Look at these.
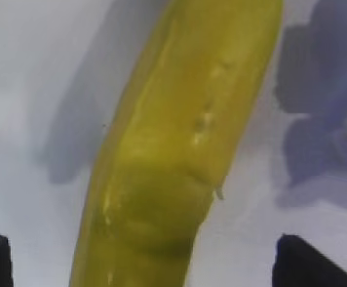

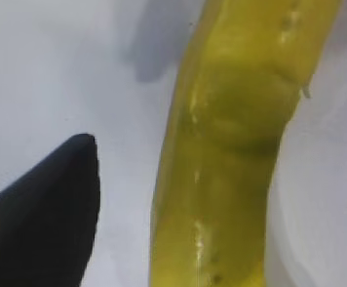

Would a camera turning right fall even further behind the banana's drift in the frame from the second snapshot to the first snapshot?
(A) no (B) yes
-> B
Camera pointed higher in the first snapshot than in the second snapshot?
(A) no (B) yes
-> B
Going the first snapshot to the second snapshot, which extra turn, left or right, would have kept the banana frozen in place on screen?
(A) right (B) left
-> A
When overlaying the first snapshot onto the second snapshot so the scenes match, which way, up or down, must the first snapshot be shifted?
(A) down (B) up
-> B
